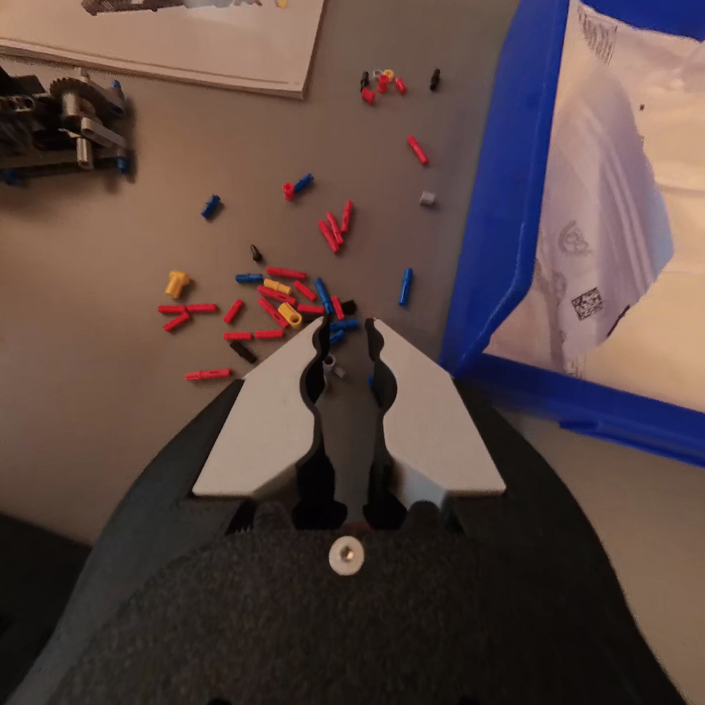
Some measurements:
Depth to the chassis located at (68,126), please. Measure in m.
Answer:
~0.179m
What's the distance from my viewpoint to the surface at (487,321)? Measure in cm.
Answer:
~8.6cm
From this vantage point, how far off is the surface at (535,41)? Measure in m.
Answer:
~0.119m
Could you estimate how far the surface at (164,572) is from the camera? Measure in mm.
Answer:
~48mm
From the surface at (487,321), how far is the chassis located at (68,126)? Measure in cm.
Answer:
~26.4cm
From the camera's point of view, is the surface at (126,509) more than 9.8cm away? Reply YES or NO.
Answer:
NO
